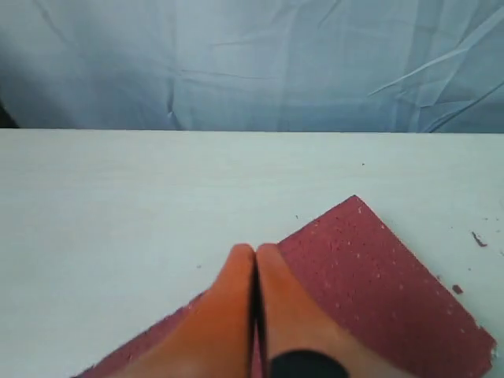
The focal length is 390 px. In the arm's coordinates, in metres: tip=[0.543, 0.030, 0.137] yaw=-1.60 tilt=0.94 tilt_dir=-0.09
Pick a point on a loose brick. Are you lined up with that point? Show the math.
Loose brick: at (377, 283)
Spot straight below the gripper: (230, 354)
Gap right in the picture ≈ 0.083 m
Gap up in the picture ≈ 0.032 m
Picture right, in the arm's axes = (cos(yaw), sin(yaw)) = (cos(-1.60), sin(-1.60)) = (-0.029, -1.000)
Picture up, in the arm's axes = (-sin(yaw), cos(yaw)) = (1.000, -0.029)
Move = gap right · picture right + gap up · picture up = 0.083 · (-0.029, -1.000) + 0.032 · (1.000, -0.029) = (0.030, -0.084) m
Target = tip + move = (0.543, 0.030) + (0.030, -0.084) = (0.573, -0.054) m
Length of the move = √(0.030² + (-0.084)²) = 0.089 m
Lined up (within 0.02 m)? 0.089 ≥ 0.02, so no
